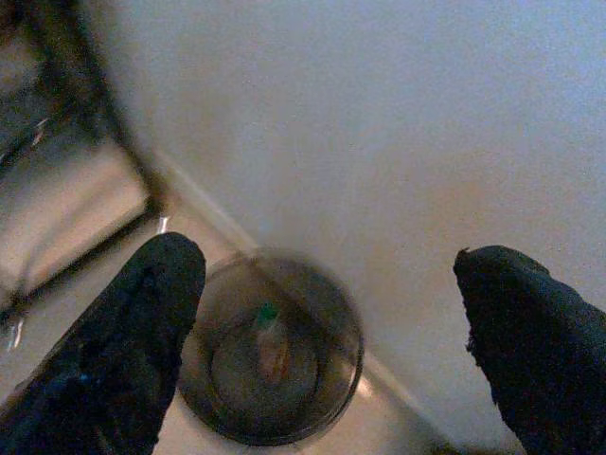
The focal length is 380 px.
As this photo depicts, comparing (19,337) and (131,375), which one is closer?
(131,375)

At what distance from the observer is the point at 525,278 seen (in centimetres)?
7.8

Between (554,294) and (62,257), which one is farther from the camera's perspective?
(62,257)

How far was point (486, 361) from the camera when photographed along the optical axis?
8.7 cm

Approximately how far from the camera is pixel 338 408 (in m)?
0.491

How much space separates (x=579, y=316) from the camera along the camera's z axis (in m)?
0.067

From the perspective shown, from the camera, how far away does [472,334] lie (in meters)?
0.094

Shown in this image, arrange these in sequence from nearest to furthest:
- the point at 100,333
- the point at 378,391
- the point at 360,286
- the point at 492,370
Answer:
the point at 100,333 → the point at 492,370 → the point at 360,286 → the point at 378,391

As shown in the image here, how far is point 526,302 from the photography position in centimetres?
7.5

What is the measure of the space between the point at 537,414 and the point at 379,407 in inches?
27.60

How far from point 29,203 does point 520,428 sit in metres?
0.973

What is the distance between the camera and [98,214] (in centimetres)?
81.7

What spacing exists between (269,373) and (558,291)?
67.0 centimetres

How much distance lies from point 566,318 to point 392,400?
70.3cm

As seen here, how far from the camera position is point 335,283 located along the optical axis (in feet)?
1.750

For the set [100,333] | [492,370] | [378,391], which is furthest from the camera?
[378,391]

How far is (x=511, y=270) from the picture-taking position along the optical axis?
8.1 cm

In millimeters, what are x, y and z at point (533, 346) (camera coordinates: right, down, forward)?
(43, 23, 72)

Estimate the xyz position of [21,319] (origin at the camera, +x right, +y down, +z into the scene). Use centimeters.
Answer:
(-54.3, 18.2, 73.6)

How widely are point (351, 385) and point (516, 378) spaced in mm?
485

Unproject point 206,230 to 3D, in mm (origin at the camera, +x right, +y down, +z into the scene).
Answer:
(-212, 13, 846)

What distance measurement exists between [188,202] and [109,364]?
0.819m

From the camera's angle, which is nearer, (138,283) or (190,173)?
(138,283)
